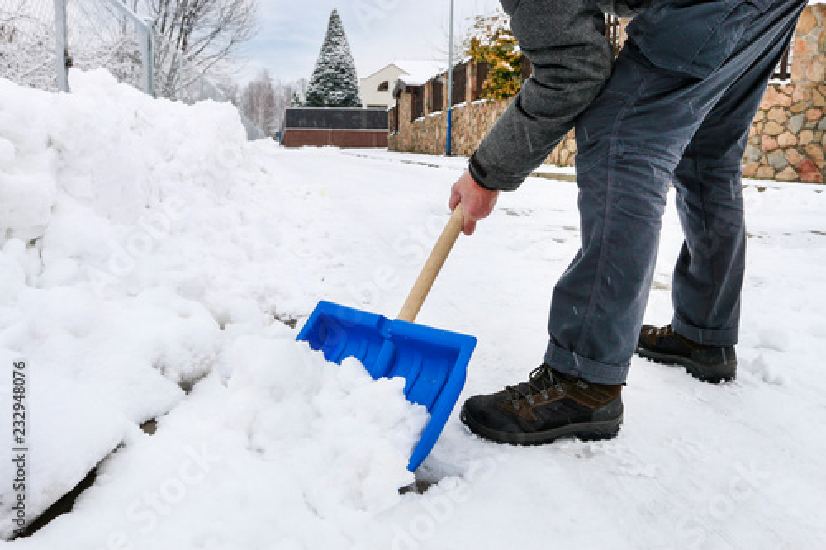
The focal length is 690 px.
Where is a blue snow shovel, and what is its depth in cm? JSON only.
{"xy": [402, 344], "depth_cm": 143.6}
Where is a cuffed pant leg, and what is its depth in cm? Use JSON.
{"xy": [615, 222], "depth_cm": 131.0}
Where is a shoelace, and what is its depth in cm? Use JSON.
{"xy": [534, 387], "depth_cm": 141.5}
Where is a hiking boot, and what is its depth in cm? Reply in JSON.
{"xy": [545, 410], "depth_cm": 137.1}
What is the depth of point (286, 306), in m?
2.001
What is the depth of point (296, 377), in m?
1.339
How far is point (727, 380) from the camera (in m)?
1.632
